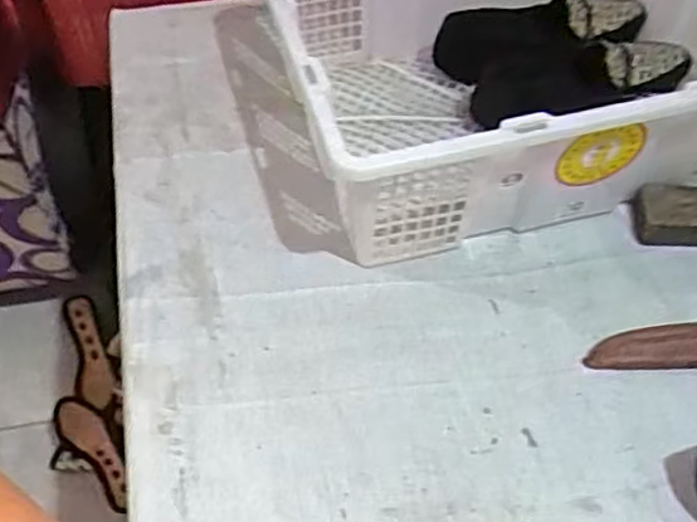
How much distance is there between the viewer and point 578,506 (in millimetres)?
595

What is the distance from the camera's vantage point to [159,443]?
62.1cm

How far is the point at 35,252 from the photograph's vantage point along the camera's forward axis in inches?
52.77

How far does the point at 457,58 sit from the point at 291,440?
0.45 metres

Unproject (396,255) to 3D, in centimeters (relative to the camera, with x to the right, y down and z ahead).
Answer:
(4.4, -0.5, 72.9)

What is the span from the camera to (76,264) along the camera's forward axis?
1438 mm

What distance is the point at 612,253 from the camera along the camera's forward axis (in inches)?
29.11

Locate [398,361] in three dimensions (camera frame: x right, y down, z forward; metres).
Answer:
(0.041, 0.084, 0.668)

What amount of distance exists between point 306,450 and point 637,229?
367 millimetres

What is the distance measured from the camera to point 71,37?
3.564ft

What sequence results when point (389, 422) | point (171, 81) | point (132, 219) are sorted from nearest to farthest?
point (389, 422)
point (132, 219)
point (171, 81)

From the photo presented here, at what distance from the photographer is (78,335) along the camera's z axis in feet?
4.83

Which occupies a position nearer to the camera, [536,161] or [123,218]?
[536,161]

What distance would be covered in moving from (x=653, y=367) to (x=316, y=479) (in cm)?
29.1

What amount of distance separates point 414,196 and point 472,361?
146mm

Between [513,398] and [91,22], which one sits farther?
[91,22]

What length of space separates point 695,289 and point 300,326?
0.35 m

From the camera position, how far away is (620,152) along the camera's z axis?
2.227ft

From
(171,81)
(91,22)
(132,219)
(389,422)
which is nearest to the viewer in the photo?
(389,422)

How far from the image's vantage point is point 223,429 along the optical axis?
0.64m

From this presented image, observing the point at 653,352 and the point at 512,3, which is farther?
the point at 512,3

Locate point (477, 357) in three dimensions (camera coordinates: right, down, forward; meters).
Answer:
(0.108, 0.081, 0.671)

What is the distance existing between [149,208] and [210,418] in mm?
241
